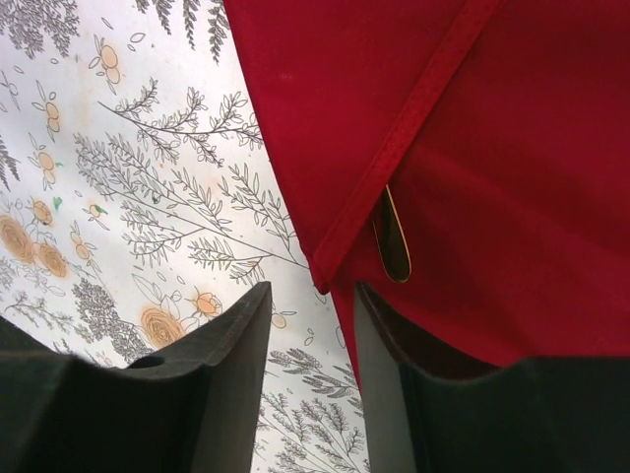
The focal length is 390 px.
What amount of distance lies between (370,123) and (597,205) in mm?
75

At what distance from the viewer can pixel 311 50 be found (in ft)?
0.42

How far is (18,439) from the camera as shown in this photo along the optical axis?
1.19 inches

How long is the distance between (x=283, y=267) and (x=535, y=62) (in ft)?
0.41

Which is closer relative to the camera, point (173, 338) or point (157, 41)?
point (157, 41)

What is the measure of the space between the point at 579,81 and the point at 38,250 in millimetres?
332

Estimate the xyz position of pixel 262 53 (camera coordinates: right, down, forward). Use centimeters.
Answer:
(-1.8, -6.5, 13.4)

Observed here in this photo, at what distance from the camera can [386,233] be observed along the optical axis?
0.15 m

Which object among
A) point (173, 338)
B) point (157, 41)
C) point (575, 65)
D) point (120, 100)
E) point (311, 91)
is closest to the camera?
point (575, 65)

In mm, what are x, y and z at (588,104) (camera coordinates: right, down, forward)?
(77, -38, 108)

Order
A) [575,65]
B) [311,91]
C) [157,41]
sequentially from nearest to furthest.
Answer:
[575,65]
[311,91]
[157,41]

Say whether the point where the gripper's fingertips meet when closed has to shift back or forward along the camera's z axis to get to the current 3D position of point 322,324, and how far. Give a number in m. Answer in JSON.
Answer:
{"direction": "forward", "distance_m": 0.039}

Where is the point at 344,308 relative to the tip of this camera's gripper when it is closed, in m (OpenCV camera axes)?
(0.014, 0.010, 0.019)

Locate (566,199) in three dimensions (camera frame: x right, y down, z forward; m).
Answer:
(0.078, -0.013, 0.119)

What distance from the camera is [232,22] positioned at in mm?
137

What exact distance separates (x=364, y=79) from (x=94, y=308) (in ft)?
0.85

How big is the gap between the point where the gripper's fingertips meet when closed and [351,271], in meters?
0.02

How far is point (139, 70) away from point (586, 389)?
7.73 inches

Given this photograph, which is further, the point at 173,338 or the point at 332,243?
the point at 173,338

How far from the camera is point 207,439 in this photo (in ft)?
0.21

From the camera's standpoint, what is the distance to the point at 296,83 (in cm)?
13.5

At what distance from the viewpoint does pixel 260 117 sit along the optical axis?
140 millimetres

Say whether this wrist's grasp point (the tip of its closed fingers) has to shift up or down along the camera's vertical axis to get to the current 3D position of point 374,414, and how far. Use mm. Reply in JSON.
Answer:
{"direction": "down", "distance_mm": 24}

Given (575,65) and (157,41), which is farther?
(157,41)

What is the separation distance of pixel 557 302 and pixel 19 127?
11.61 inches

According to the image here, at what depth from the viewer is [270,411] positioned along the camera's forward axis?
237 mm

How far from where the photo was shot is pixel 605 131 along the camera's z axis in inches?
4.26
